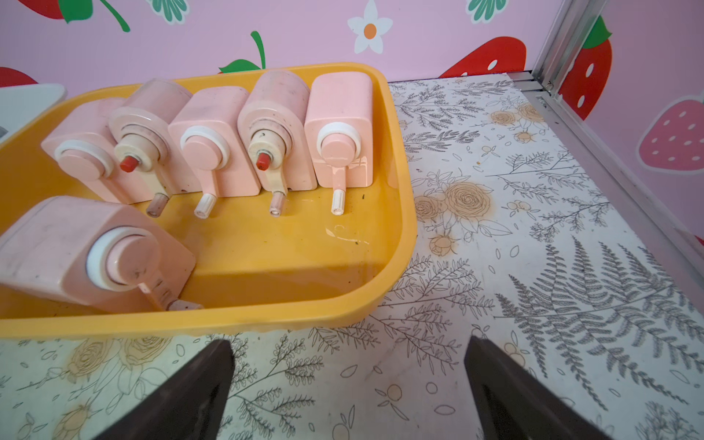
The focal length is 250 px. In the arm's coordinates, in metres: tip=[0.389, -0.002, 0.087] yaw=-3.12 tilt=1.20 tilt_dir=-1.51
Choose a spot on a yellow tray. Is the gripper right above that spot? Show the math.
Yellow tray: pixel (311, 272)
Spot straight below the gripper: (359, 392)
Error right in the picture ≈ -0.036 m
Error up in the picture ≈ 0.076 m
Picture right, in the arm's axes = (cos(yaw), sin(yaw)) = (cos(-3.12), sin(-3.12)) = (-1.000, -0.022)
Picture up, in the arm's axes = (-sin(yaw), cos(yaw)) = (0.022, -1.000)
Move = error right · picture right + error up · picture up = -0.036 · (-1.000, -0.022) + 0.076 · (0.022, -1.000) = (0.038, -0.075) m
New position = tip + move = (0.389, -0.002) + (0.038, -0.075) = (0.427, -0.077) m
Distance to move = √(0.038² + (-0.075)²) = 0.084 m
Lined up (within 0.02 m)? 0.084 ≥ 0.02, so no
